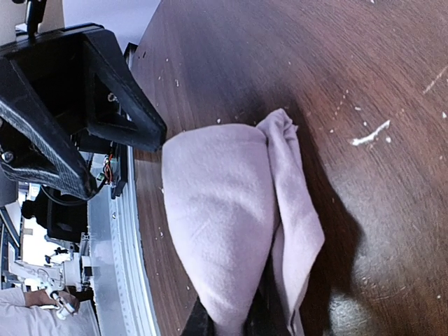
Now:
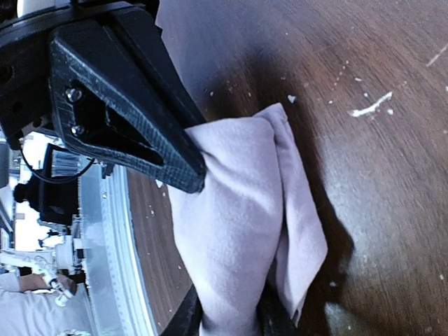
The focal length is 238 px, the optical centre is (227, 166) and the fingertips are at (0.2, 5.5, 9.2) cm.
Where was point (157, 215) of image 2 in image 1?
[166, 237]
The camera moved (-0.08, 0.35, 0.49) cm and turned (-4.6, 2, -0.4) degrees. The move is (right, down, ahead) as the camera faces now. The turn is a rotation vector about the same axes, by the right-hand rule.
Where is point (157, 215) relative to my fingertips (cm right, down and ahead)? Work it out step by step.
Same point in image 1: (166, 237)
Lens distortion: small
With the camera's turn undone = (166, 237) rotated by (4.6, -2, 0.4) degrees = (158, 217)
Parallax in y = 217 - 215 = 2 px, too small to triangulate
Depth: about 18.2 cm
Right of the camera: about -5.5 cm
Down from the camera: about 4.0 cm
From the fingertips = (right, down, depth) - fingertips = (-5.5, 4.0, 18.2) - (0.2, 5.5, 9.2) = (-5.7, -1.5, 9.0) cm
Would closing now pinch that exact spot? no
